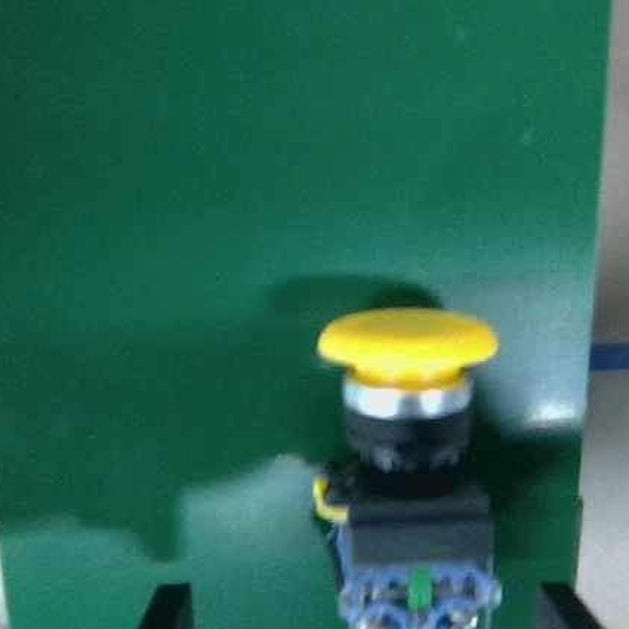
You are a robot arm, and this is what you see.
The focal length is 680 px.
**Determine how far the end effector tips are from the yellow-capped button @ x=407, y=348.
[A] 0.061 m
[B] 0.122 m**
[A]

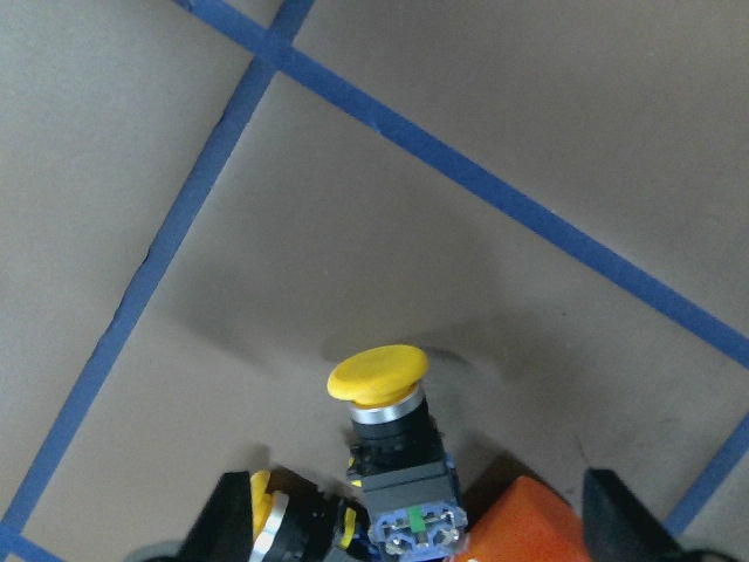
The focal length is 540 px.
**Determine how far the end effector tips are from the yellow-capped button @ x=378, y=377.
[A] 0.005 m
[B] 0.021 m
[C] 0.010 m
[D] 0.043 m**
[D]

